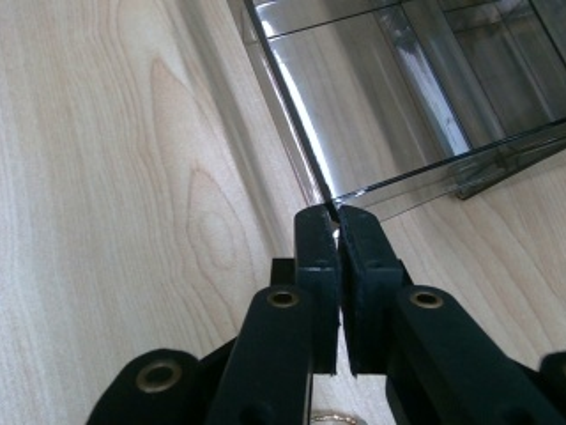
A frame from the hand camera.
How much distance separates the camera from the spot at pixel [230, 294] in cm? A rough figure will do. 15 centimetres
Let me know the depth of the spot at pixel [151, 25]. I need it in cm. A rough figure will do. 18 centimetres
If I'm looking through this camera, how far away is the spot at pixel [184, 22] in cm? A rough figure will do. 18 centimetres
